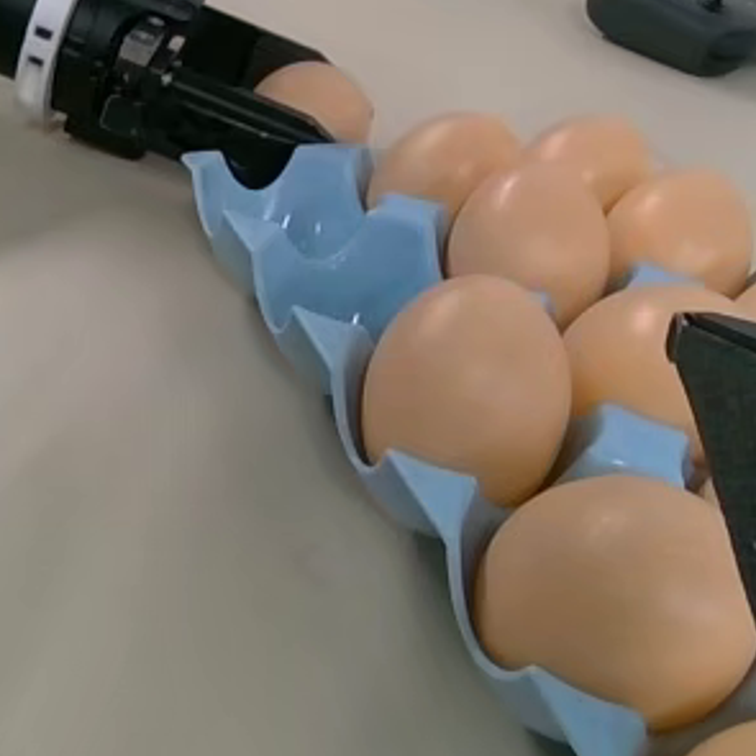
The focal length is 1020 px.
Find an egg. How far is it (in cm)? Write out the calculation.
Pixel: (467, 388)
Edge pixels: (376, 348), (567, 415)
Apparent span = sqrt((567 - 376)^2 + (415 - 348)^2) = 202 px
True span: about 4.1 cm
Distance = focal length * true span / apparent span = 1020 * 4.1 / 202 = 20.7 cm
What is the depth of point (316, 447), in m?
0.237
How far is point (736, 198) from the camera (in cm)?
28.2
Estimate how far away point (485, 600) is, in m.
0.174
